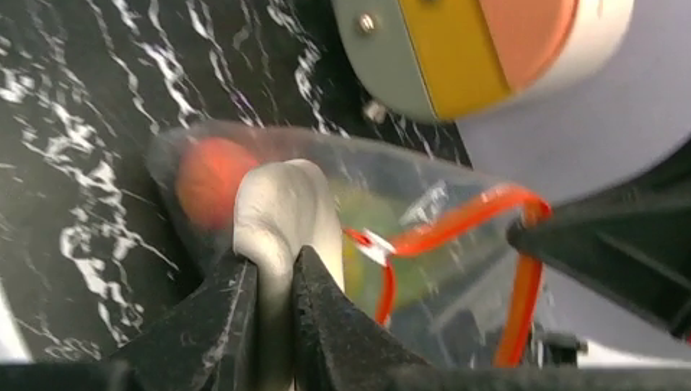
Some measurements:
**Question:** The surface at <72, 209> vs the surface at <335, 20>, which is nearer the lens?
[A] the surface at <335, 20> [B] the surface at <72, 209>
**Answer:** [B] the surface at <72, 209>

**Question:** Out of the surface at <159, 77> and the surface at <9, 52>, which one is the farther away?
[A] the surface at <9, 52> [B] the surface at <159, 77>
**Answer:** [B] the surface at <159, 77>

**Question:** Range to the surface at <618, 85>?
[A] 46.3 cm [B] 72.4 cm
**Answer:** [B] 72.4 cm

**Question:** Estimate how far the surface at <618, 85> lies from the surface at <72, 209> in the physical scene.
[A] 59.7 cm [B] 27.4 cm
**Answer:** [A] 59.7 cm

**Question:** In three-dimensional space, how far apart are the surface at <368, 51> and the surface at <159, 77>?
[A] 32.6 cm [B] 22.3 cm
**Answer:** [B] 22.3 cm

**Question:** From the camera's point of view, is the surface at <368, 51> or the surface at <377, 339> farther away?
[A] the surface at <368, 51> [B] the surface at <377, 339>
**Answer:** [A] the surface at <368, 51>

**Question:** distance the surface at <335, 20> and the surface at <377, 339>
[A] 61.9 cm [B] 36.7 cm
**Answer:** [A] 61.9 cm

